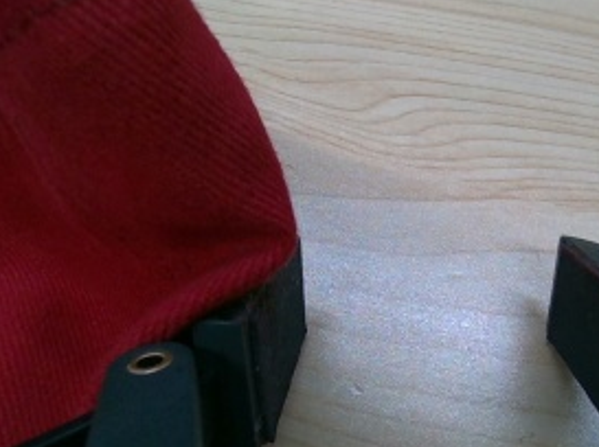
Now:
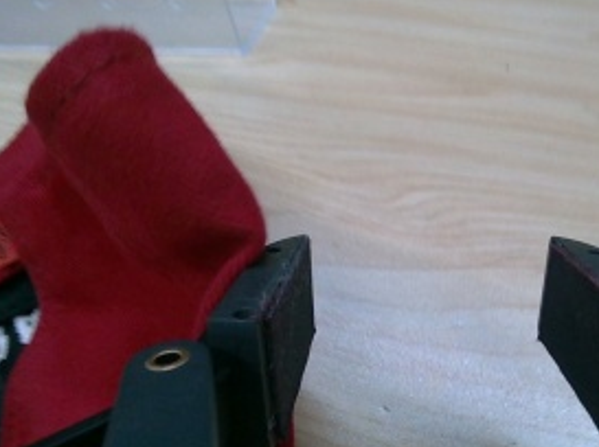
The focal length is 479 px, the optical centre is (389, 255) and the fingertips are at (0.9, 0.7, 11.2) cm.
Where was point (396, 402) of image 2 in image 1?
[372, 379]
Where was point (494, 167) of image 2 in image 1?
[499, 72]
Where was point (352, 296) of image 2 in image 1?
[313, 235]
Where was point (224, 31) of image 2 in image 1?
out of view
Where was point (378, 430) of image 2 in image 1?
[348, 419]
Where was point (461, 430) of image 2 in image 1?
[461, 417]
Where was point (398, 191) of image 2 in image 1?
[374, 98]
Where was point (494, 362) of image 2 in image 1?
[502, 325]
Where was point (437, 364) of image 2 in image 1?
[427, 328]
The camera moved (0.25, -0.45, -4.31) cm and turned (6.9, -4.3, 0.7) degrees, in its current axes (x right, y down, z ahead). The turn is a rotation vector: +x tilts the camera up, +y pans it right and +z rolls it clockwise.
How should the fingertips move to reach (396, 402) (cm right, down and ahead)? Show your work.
Match in image 1: (372, 379)
Lens distortion: small
With the camera's turn undone = (372, 379) rotated by (-6.9, 4.3, -0.7) degrees = (410, 443)
Parallax in y = 443 - 402 = 41 px
Pixels from centre = 443 - 255 = 188 px
Depth = (focal length · move down - pixels from centre · move ahead) / parallax = (479 · (-0.45) - 188 · (-4.31)) / 41 = (-215.55 - (-810.28)) / 41 = 594.73 / 41 = 14.5 cm
Right of the camera = (x - centre x) · depth / focal length = (396 - 389) · 14.5 / 479 = 0.2 cm
Down from the camera = (y - centre y) · depth / focal length = (402 - 255) · 14.5 / 479 = 4.4 cm
From the fingertips = (right, down, depth) - fingertips = (0.2, 4.4, 14.5) - (0.9, 0.7, 11.2) = (-0.7, 3.7, 3.3) cm
Is that point where the fingertips would close? no
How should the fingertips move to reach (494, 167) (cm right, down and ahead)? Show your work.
Match in image 1: (499, 72)
Lens distortion: small
With the camera's turn undone = (499, 72) rotated by (-6.9, 4.3, -0.7) degrees = (531, 131)
Parallax in x = 531 - 494 = 37 px
Pixels from centre = 531 - 389 = 142 px
Depth = (focal length · move right - pixels from centre · move ahead) / parallax = (479 · 0.25 - 142 · (-4.31)) / 37 = (119.75 - (-612.02)) / 37 = 731.77 / 37 = 19.8 cm
Right of the camera = (x - centre x) · depth / focal length = (494 - 389) · 19.8 / 479 = 4.3 cm
Down from the camera = (y - centre y) · depth / focal length = (167 - 255) · 19.8 / 479 = -3.6 cm
From the fingertips = (right, down, depth) - fingertips = (4.3, -3.6, 19.8) - (0.9, 0.7, 11.2) = (3.4, -4.3, 8.6) cm
Is that point where the fingertips would close? no
